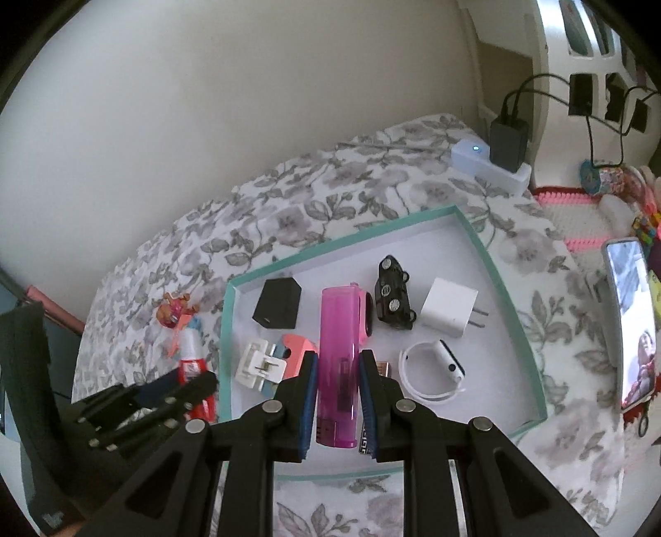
Q: If the toy car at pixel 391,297 were nudged slightly to the right from the camera's view, would the toy car and the red bottle at pixel 191,362 end up further apart or closer together?
A: Further apart.
Q: Suppose an object were set at the exact midpoint of the toy car and the red bottle at pixel 191,362. Would it show up right of the toy car in the image?
A: No.
